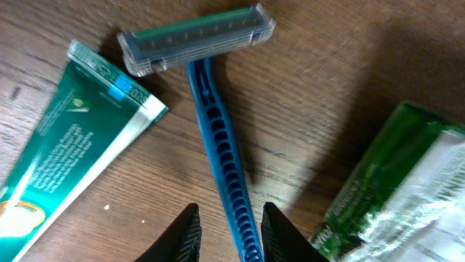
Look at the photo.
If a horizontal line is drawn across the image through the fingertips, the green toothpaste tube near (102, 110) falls above it.
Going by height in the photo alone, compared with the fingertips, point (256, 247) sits lower.
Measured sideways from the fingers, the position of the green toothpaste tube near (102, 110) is 4 cm to the left.
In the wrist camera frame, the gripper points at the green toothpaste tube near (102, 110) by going up.
